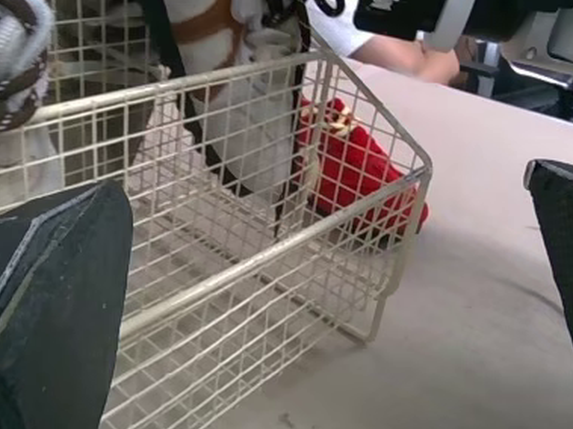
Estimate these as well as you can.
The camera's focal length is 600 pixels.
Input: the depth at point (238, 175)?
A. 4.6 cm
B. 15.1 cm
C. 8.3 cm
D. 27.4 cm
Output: D
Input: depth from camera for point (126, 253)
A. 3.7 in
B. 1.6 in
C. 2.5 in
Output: A
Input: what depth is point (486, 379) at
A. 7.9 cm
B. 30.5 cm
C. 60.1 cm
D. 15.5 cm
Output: B
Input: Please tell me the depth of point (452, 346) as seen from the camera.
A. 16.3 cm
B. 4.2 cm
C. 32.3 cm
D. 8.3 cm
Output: C
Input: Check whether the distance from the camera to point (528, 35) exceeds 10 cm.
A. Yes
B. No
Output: A
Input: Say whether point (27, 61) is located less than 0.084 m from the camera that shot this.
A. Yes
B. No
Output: B
